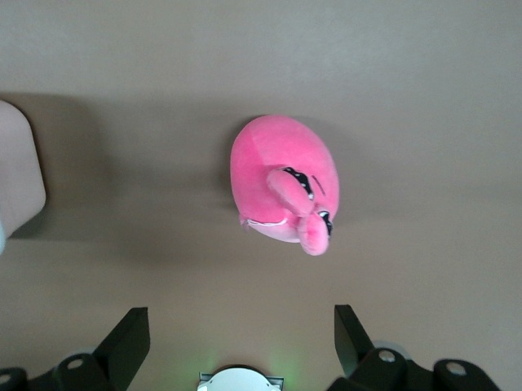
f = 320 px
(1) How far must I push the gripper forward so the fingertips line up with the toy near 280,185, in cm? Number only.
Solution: 17.7
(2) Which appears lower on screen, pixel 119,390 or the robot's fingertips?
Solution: pixel 119,390
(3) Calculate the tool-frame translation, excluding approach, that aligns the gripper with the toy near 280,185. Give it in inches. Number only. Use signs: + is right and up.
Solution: (1.2, 2.0)
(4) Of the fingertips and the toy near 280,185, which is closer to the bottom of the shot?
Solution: the fingertips
